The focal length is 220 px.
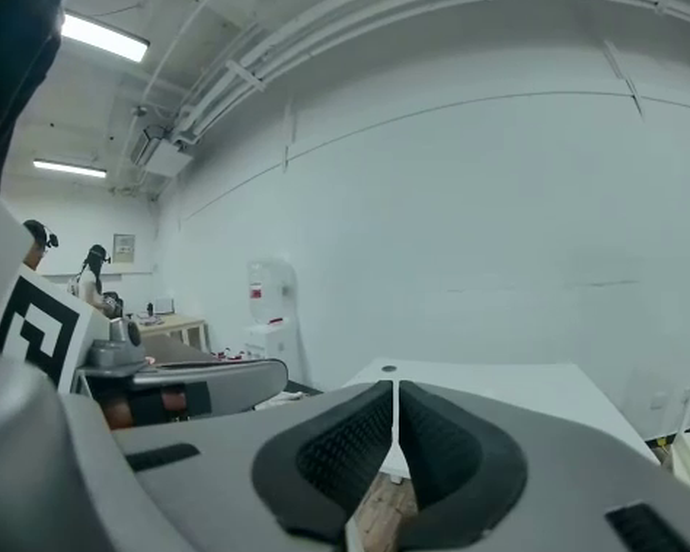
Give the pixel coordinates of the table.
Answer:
[510,388]

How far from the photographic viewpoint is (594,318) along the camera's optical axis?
61.3cm

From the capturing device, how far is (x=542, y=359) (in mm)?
764

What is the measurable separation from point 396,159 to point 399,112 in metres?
0.336

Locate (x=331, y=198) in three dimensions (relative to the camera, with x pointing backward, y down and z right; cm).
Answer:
(-144.9, -51.4, -10.3)

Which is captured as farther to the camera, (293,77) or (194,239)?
(194,239)

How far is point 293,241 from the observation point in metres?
1.655

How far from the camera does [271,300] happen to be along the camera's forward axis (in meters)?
1.553

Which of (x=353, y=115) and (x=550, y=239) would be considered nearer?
(x=550, y=239)

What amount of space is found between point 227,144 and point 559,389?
339.5 cm

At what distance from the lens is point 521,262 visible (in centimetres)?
82.5

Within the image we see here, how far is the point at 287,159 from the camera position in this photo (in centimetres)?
170.7

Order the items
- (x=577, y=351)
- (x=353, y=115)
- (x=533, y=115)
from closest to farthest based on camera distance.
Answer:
(x=577, y=351) < (x=533, y=115) < (x=353, y=115)

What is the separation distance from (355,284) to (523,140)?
125.0cm

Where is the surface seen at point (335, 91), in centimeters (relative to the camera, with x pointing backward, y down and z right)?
(-145.8, -144.8, -14.3)

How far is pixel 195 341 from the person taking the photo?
264.0cm

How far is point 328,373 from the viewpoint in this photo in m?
1.512

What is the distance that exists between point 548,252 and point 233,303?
98.97 inches
